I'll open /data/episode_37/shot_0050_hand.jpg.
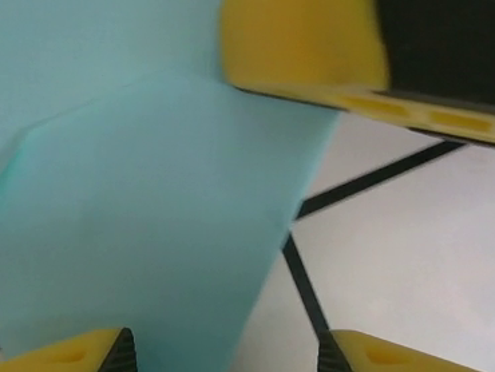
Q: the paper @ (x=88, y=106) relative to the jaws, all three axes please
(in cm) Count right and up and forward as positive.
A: [-3.0, +3.1, +4.1]
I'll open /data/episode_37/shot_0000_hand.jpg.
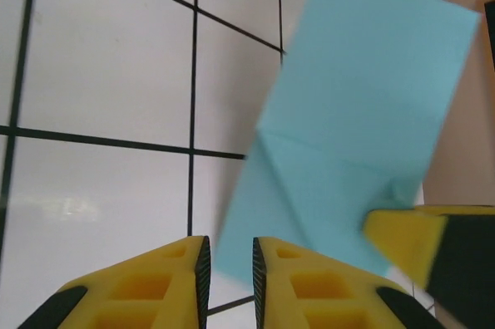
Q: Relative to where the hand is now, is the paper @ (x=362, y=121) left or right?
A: right
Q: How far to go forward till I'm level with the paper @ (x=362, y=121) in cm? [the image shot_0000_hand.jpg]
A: 9.7
